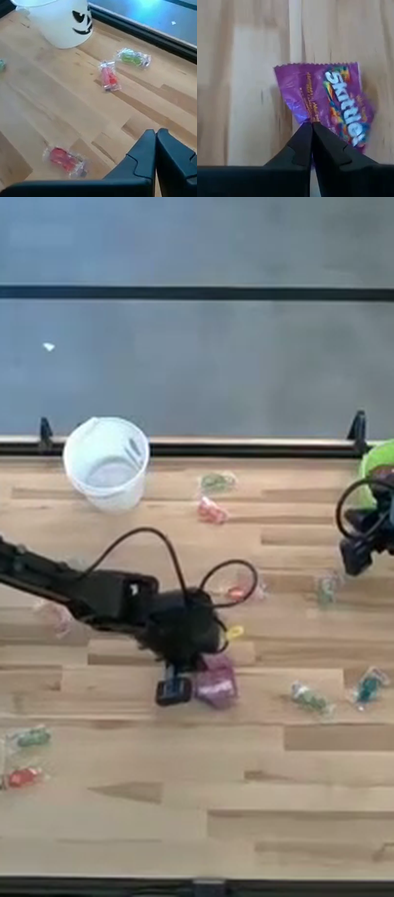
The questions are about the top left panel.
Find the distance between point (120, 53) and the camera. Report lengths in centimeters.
41.6 centimeters.
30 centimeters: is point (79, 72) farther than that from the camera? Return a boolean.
True
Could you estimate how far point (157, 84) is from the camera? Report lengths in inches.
13.9 inches.
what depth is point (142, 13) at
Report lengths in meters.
1.916 meters.
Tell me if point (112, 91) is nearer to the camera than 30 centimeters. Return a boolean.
False
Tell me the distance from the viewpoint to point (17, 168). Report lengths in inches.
13.5 inches.
